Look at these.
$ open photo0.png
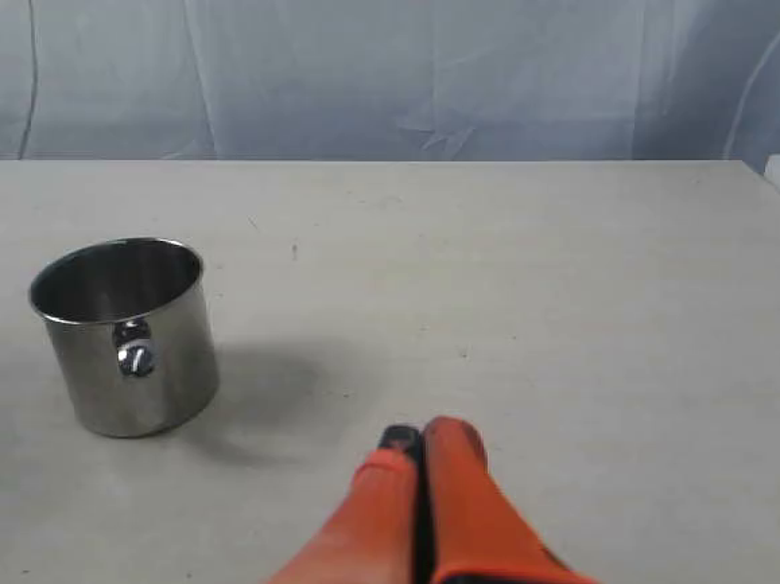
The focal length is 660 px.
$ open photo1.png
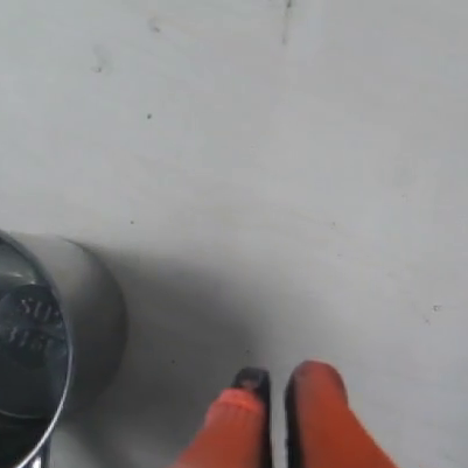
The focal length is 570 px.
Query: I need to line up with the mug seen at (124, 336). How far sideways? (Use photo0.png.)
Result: 142 millimeters to the left
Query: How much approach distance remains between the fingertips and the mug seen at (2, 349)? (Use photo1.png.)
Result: 111 millimeters
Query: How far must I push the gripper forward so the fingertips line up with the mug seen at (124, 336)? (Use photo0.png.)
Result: 190 millimeters
